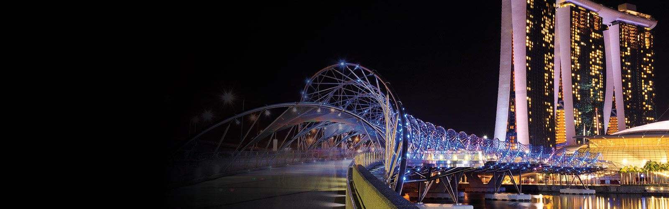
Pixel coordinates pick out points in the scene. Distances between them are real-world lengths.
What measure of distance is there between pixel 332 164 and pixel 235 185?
2543cm

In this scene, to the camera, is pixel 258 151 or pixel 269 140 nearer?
pixel 258 151

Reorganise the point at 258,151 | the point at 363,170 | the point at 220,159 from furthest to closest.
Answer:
the point at 258,151 > the point at 220,159 > the point at 363,170

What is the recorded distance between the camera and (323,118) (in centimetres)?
5512

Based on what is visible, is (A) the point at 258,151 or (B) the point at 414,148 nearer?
(A) the point at 258,151

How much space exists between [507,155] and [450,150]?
24.4 m

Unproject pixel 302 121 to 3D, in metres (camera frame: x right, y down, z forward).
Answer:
(-3.60, 1.88, 53.22)

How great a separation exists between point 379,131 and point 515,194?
29911 millimetres

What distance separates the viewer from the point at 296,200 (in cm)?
1220

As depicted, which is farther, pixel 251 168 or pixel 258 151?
pixel 258 151

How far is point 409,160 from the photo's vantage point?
49312mm

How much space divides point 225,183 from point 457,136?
52987 mm

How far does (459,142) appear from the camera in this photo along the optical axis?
67.9 metres

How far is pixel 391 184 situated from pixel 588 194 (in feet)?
198

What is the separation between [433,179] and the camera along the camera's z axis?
183ft

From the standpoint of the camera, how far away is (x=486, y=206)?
202 ft

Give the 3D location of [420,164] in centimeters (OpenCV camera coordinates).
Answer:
(944, 654, 5122)

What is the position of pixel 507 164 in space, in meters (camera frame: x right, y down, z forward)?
(25.17, 8.67, 67.88)

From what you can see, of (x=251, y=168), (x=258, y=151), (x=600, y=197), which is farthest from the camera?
(x=600, y=197)

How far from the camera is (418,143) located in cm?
5081

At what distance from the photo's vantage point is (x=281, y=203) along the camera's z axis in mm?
11414

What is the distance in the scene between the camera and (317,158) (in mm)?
51875

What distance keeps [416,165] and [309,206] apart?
42.1m
